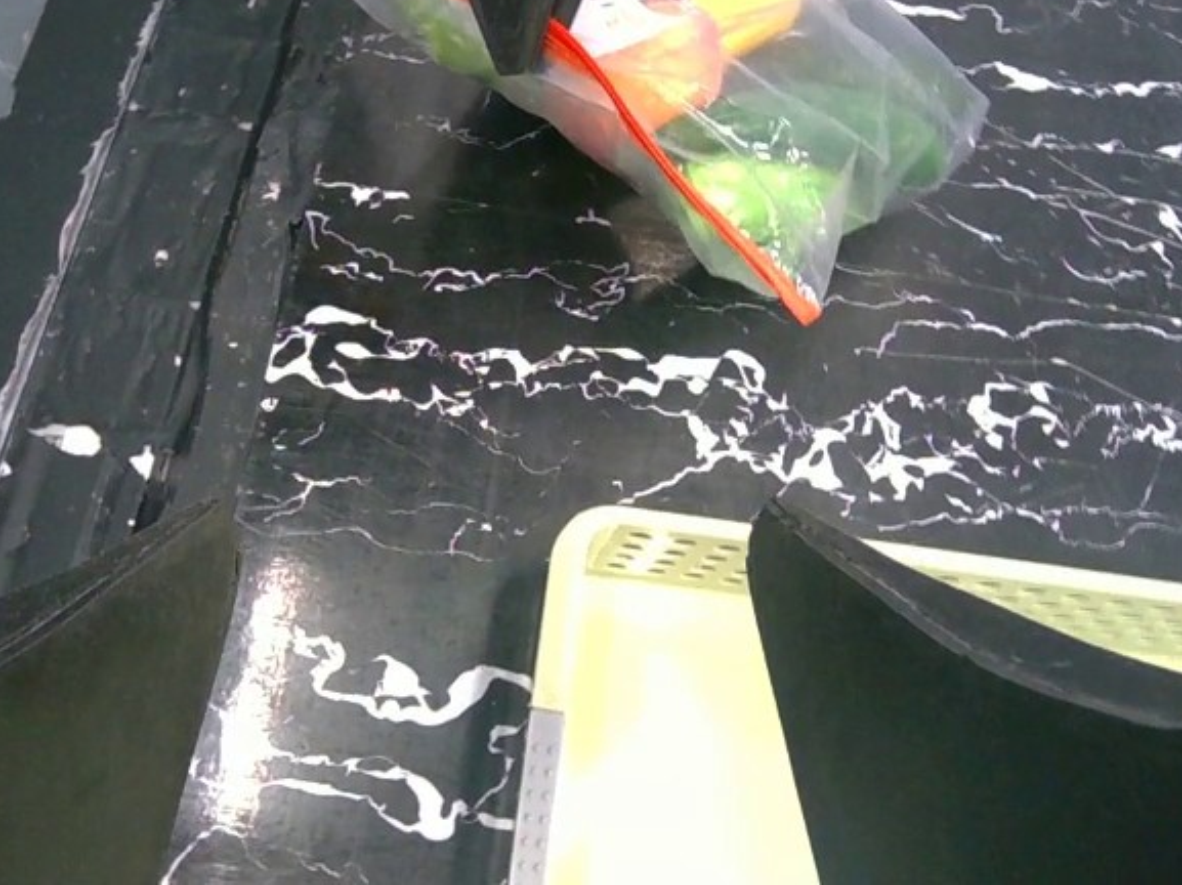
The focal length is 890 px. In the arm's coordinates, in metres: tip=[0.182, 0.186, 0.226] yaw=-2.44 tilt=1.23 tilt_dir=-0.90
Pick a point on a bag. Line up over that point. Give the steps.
Bag: pixel (744, 85)
Going straight down, the gripper lands at: (457, 638)
Offset right in the picture ≈ 0.103 m
Offset up in the picture ≈ 0.189 m
Picture right, in the arm's axes = (cos(yaw), sin(yaw)) = (cos(-2.44), sin(-2.44)) = (-0.764, -0.645)
Picture up, in the arm's axes = (-sin(yaw), cos(yaw)) = (0.645, -0.764)
Move = offset right × picture right + offset up × picture up = 0.103 × (-0.764, -0.645) + 0.189 × (0.645, -0.764) = (0.043, -0.211) m
Target = tip + move = (0.182, 0.186) + (0.043, -0.211) = (0.225, -0.025) m
Distance to move = √(0.043² + (-0.211)²) = 0.215 m
Lined up already (within 0.02 m)? 0.215 ≥ 0.02, so no
